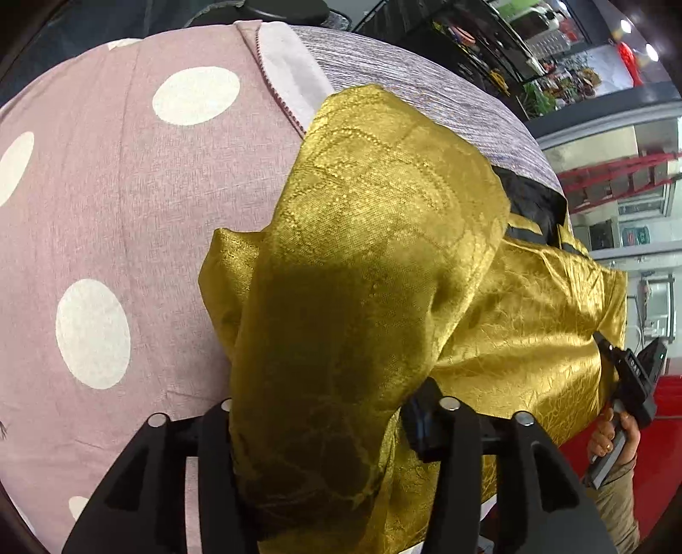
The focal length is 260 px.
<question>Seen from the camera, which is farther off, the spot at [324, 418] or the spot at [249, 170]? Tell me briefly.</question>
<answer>The spot at [249, 170].</answer>
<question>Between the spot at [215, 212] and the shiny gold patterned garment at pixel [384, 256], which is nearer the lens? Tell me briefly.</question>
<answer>The shiny gold patterned garment at pixel [384, 256] is the nearer one.</answer>
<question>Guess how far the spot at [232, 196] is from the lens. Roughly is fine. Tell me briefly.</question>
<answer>It's 146 millimeters away.</answer>
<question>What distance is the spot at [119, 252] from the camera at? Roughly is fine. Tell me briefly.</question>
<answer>It's about 121 millimeters away.</answer>
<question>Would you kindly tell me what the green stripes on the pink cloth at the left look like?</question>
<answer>The pink cloth doesn't have green stripes; it has white or cream dots.</answer>
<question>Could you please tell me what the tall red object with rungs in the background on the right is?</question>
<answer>It appears to be a red ladder.</answer>
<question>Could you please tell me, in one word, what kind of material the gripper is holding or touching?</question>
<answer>Fabric</answer>
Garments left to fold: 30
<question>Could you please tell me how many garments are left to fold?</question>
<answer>There are 30 garments left to fold.</answer>
